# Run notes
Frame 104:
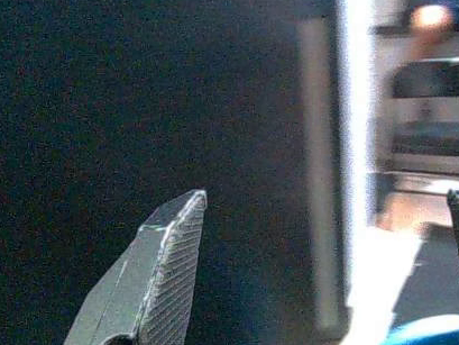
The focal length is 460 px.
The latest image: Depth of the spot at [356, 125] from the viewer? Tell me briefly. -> The spot at [356, 125] is at a depth of 1.145 m.
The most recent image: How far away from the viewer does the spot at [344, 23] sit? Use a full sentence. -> The camera's distance to the spot at [344, 23] comes out to 1.001 m.
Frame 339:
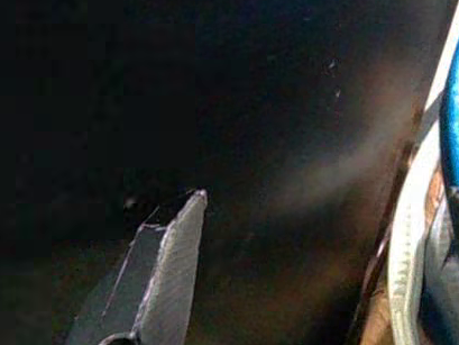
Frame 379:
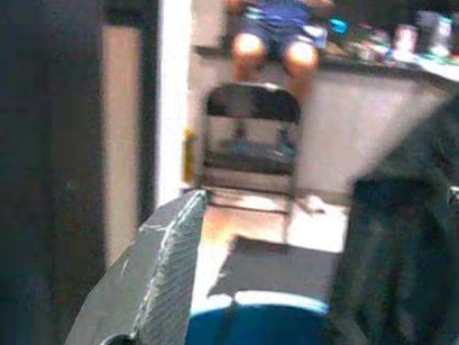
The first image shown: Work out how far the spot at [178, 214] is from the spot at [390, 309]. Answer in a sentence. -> The distance from the spot at [178, 214] to the spot at [390, 309] is 1.385 m.
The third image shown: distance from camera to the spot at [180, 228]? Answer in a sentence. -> The spot at [180, 228] has a depth from the camera of 0.091 m.
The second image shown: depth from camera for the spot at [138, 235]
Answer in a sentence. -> The z-distance from the camera to the spot at [138, 235] is 0.088 m.
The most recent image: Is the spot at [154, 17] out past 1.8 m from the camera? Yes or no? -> no
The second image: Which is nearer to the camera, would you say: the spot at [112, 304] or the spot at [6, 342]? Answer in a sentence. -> Comparing how far the spot at [112, 304] and the spot at [6, 342] are from the camera, the nearer is the spot at [112, 304].
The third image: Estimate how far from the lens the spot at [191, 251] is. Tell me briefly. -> The spot at [191, 251] sits 0.096 m from the camera.
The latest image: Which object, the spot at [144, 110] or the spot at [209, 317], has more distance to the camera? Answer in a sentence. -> Of the spot at [144, 110] and the spot at [209, 317], the one farther from the camera is the spot at [144, 110].
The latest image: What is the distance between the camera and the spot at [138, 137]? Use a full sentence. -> The camera's distance to the spot at [138, 137] comes out to 1.103 m.
